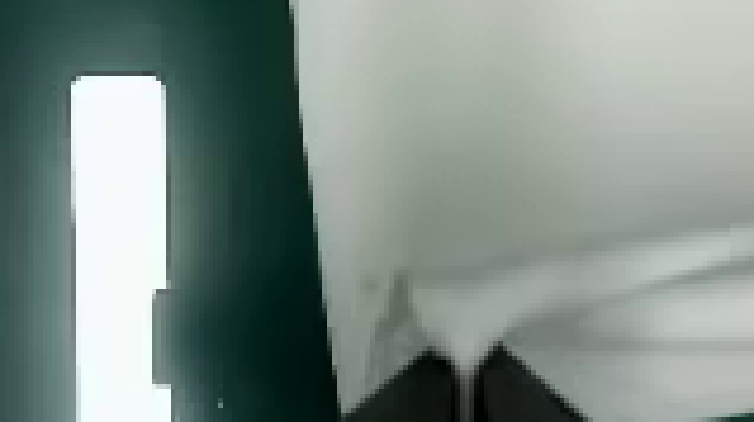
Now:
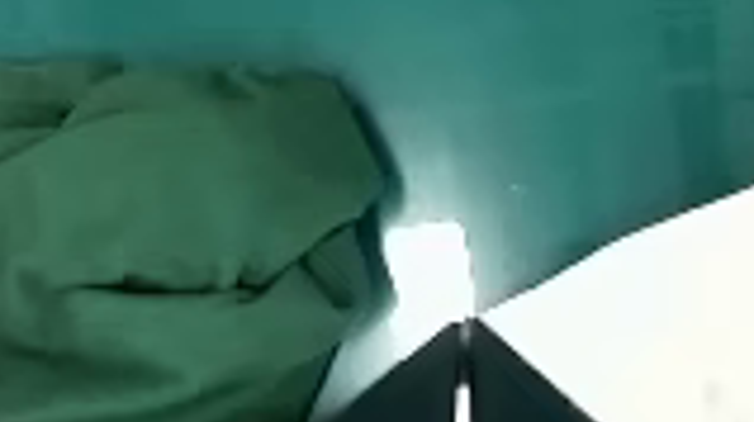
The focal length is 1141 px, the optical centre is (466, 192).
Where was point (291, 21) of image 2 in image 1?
out of view
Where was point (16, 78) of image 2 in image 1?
out of view
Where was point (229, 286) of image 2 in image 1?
out of view
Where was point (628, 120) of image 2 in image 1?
out of view
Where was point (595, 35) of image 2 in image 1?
out of view
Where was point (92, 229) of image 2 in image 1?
out of view
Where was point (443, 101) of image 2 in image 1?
out of view
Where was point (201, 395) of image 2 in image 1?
out of view
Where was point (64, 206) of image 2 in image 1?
out of view
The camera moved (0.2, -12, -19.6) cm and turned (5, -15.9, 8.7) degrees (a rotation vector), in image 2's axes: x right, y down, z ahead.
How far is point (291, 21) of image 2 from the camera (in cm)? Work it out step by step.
Same point in image 1: out of view, so can't triangulate
Depth: about 52.2 cm
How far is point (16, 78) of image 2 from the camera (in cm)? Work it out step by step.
Same point in image 1: out of view, so can't triangulate
Depth: about 51.4 cm
